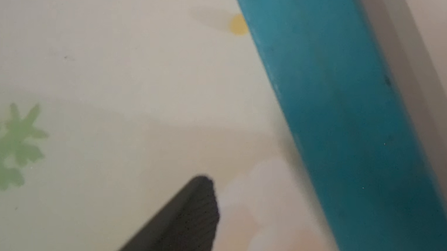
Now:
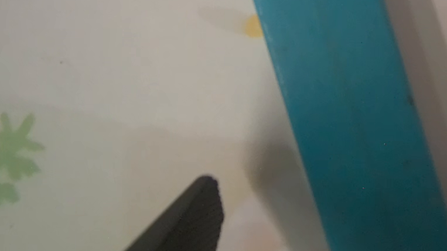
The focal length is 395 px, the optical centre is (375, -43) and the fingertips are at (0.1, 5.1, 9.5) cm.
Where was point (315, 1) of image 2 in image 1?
[293, 2]
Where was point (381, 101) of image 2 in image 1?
[357, 91]
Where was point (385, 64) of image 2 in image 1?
[365, 56]
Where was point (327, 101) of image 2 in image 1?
[314, 92]
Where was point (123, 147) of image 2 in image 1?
[120, 134]
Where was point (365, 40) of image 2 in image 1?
[344, 34]
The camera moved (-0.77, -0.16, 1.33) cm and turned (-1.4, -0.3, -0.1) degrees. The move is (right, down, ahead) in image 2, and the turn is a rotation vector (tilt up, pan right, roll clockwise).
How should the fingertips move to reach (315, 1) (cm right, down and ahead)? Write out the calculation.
In image 1: (293, 2)
Lens distortion: small
With the camera's turn undone = (293, 2) rotated by (1.4, 0.3, 0.1) degrees = (295, -8)
Disparity in x = 295 − 315 = -20 px
Pixels from centre = 295 − 375 = -80 px
Depth = (focal length × move right − pixels from centre × move ahead) / disparity = (395 × (-0.77) − (-80) × 1.33) / (-20) = (-304.15 − (-106.4)) / (-20) = -197.75 / (-20) = 9.9 cm
Right of the camera = (x − centre x) × depth / focal length = (315 − 375) × 9.9 / 395 = -1.5 cm
Down from the camera = (y − centre y) × depth / focal length = (1 − (-43)) × 9.9 / 395 = 1.1 cm
Offset = (right, down, depth) − fingertips = (-1.5, 1.1, 9.9) − (0.1, 5.1, 9.5) = (-1.6, -4.0, 0.4) cm
Between the fingers? no
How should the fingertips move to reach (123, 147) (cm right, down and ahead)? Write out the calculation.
In image 1: (120, 134)
Lens distortion: small
With the camera's turn undone = (120, 134) rotated by (1.4, 0.3, 0.1) degrees = (125, 122)
Disparity in y = 122 − 147 = -25 px
Pixels from centre = 122 − (-43) = 165 px
Depth = (focal length × move down − pixels from centre × move ahead) / disparity = (395 × (-0.16) − 165 × 1.33) / (-25) = (-63.2 − 219.45) / (-25) = -282.65 / (-25) = 11.3 cm
Right of the camera ≈ -7.2 cm
Down from the camera ≈ 5.1 cm
Offset = (right, down, depth) − fingertips = (-7.2, 5.1, 11.3) − (0.1, 5.1, 9.5) = (-7.3, 0.0, 1.8) cm
Between the fingers? no
